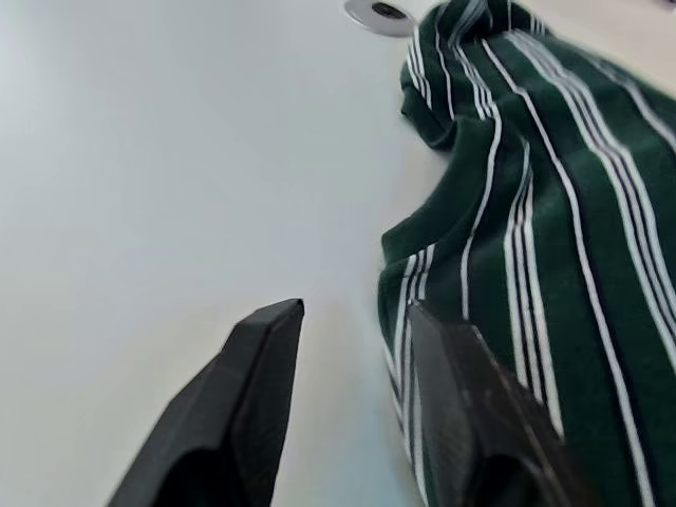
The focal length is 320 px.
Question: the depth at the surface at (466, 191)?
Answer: 148 mm or so.

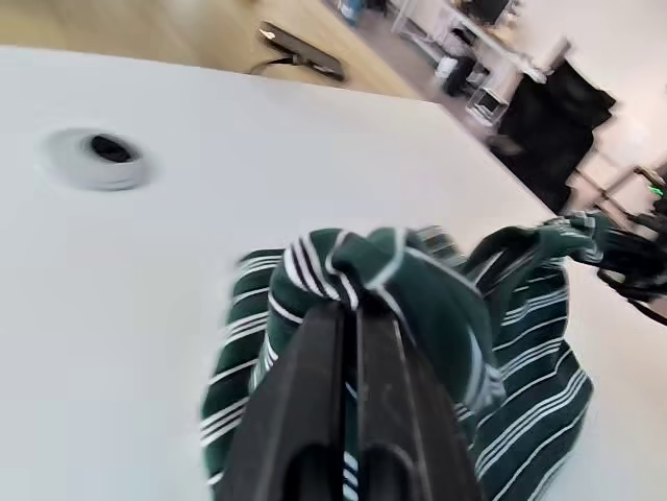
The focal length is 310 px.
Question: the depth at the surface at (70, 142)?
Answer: 204 mm or so.

